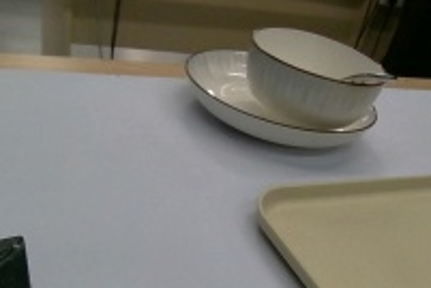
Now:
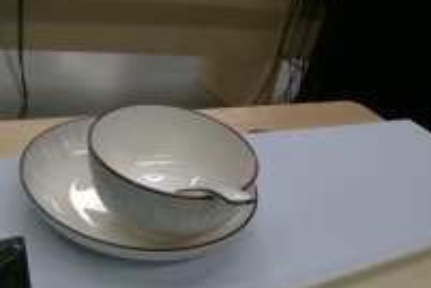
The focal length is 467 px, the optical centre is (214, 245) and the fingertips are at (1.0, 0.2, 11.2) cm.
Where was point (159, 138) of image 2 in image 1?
[302, 54]
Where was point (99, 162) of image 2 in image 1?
[263, 53]
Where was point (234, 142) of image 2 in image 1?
[362, 61]
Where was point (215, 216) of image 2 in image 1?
[353, 106]
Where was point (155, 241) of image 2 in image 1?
[302, 125]
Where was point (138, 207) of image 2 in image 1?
[294, 90]
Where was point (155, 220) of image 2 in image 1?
[307, 101]
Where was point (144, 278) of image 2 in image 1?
[286, 160]
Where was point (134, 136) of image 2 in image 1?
[283, 48]
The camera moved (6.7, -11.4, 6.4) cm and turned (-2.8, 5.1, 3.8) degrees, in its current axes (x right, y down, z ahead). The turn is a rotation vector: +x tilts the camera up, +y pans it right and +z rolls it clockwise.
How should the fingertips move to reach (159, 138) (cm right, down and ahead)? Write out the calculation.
Same point in image 1: (302, 54)
Lens distortion: small
With the camera's turn undone = (302, 54) rotated by (2.8, -5.1, -3.8) degrees = (247, 25)
Parallax in y = 25 - 138 = -113 px
Pixels from centre = 25 - 245 = -220 px
Depth = (focal length * move down - pixels from centre * move ahead) / parallax = (467 * (-11.4) - (-220) * 6.4) / (-113) = (-5323.8 - (-1408)) / (-113) = -3915.8 / (-113) = 34.7 cm
Right of the camera = (x - centre x) * depth / focal length = (159 - 214) * 34.7 / 467 = -4.1 cm
Down from the camera = (y - centre y) * depth / focal length = (138 - 245) * 34.7 / 467 = -8.0 cm
Offset = (right, down, depth) - fingertips = (-4.1, -8.0, 34.7) - (1.0, 0.2, 11.2) = (-5.1, -8.2, 23.5) cm
If I closed now, would that point be between the fingertips? no
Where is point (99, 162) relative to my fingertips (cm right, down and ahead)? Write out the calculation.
Same point in image 1: (263, 53)
Lens distortion: small
With the camera's turn undone = (263, 53) rotated by (2.8, -5.1, -3.8) degrees = (208, 25)
Parallax in y = 25 - 162 = -137 px
Pixels from centre = 25 - 245 = -220 px
Depth = (focal length * move down - pixels from centre * move ahead) / parallax = (467 * (-11.4) - (-220) * 6.4) / (-137) = (-5323.8 - (-1408)) / (-137) = -3915.8 / (-137) = 28.6 cm
Right of the camera = (x - centre x) * depth / focal length = (99 - 214) * 28.6 / 467 = -7.0 cm
Down from the camera = (y - centre y) * depth / focal length = (162 - 245) * 28.6 / 467 = -5.1 cm
Offset = (right, down, depth) - fingertips = (-7.0, -5.1, 28.6) - (1.0, 0.2, 11.2) = (-8.0, -5.3, 17.4) cm
If I closed now, would that point be between the fingertips? no
